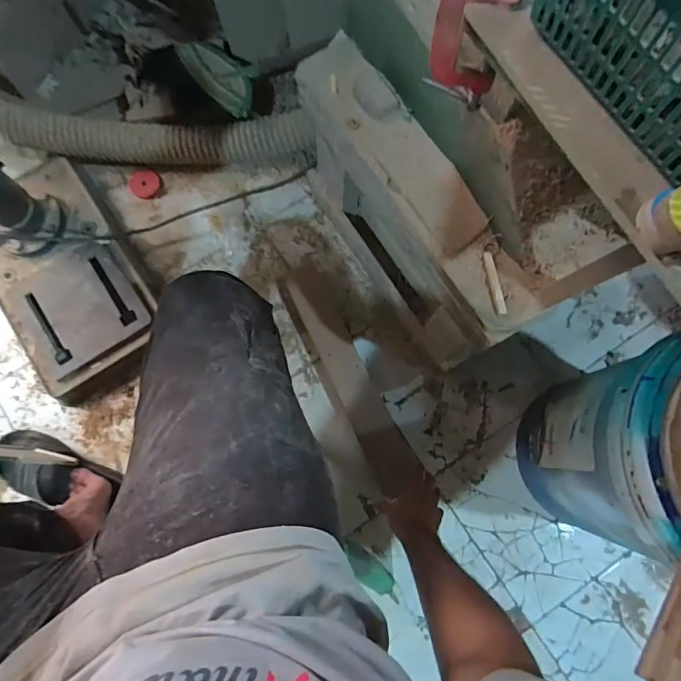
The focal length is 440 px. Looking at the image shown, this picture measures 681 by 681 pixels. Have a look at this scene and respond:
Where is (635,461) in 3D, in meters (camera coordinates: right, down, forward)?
(0.306, 0.126, 0.457)

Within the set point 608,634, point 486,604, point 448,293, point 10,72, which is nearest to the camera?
point 486,604

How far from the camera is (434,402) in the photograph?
32.92 inches

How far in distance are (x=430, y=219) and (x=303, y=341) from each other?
0.389 metres

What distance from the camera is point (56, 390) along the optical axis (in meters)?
0.783

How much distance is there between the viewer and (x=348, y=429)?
2.675 feet

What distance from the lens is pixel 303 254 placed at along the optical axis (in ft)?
2.949

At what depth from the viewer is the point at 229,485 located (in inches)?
15.67

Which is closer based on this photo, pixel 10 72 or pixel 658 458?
pixel 658 458

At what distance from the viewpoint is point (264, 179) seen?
943 mm

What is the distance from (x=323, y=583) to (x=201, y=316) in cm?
30.1

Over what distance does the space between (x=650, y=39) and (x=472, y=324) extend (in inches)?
14.13

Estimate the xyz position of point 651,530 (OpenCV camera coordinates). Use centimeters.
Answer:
(32.3, 19.9, 45.3)

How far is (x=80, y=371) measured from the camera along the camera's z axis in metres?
0.796

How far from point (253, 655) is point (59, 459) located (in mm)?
467

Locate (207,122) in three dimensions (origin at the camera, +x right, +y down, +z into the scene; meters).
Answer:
(-0.254, -0.410, 0.856)

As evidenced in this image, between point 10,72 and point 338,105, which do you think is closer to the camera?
point 338,105

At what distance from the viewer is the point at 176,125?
87.1cm

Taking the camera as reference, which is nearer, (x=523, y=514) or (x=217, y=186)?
(x=523, y=514)

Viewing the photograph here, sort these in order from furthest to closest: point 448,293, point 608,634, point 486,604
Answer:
point 608,634
point 448,293
point 486,604

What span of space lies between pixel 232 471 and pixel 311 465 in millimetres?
90

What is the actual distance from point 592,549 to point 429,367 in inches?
17.14

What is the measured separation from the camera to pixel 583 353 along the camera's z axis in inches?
33.84
